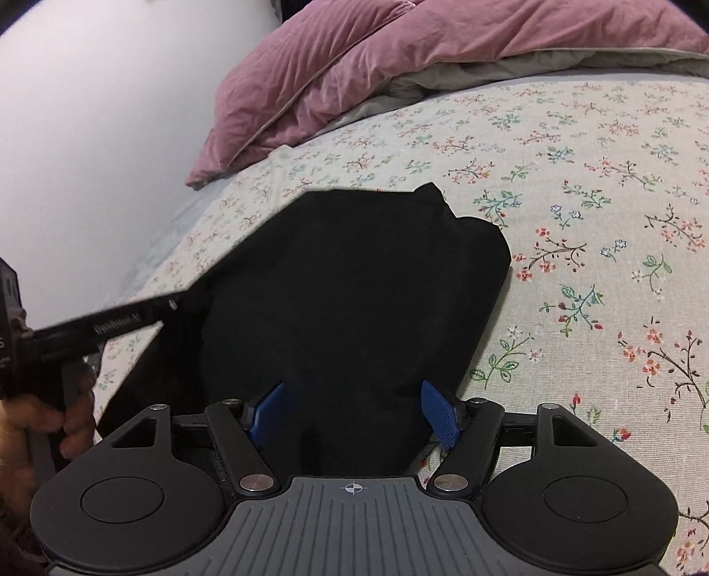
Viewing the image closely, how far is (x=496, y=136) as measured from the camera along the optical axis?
0.34 meters

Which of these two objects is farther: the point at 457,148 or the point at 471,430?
the point at 457,148

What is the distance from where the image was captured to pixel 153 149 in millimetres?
1216

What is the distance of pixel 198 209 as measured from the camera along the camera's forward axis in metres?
0.79

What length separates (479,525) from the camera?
1.77 inches

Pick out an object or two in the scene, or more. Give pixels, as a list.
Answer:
- white wall [89, 111]
- pants [354, 288]

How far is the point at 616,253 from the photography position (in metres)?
0.17

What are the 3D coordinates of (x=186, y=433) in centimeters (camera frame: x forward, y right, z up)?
(7.8, -4.7, -3.4)

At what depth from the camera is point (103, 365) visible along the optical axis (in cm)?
49.0

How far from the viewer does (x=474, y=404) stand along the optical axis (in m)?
0.09

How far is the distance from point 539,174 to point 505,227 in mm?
84

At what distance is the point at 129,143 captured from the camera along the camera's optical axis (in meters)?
1.12

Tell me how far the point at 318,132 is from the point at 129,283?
0.60 m

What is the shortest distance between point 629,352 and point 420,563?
168 mm

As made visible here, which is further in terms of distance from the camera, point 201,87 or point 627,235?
point 201,87

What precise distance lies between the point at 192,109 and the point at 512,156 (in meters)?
1.68

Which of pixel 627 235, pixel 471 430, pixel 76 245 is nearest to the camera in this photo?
pixel 471 430

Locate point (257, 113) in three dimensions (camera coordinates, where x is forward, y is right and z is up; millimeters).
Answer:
(729, -258, 505)
